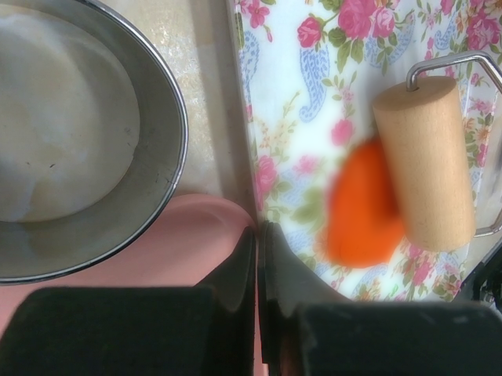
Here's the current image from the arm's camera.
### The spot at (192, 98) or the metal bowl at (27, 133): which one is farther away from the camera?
The spot at (192, 98) is deeper.

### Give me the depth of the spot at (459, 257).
Around 303 mm.

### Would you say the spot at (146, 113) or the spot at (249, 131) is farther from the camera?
The spot at (249, 131) is farther.

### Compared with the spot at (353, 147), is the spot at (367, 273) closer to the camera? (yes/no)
no

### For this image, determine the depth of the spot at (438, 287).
Roughly 315 mm.

